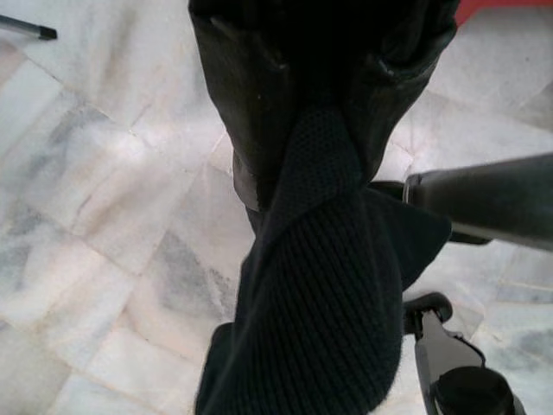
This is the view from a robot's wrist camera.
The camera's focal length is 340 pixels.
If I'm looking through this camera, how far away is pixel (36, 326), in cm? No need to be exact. Roughly 80 centimeters from the viewpoint.
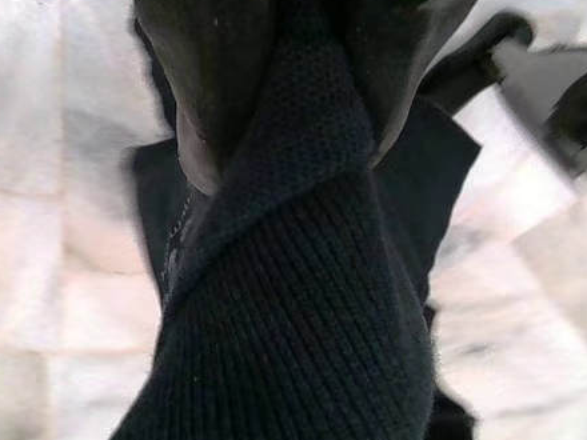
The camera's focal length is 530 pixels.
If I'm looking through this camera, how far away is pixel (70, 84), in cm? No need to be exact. Roughly 69 centimeters from the viewpoint.
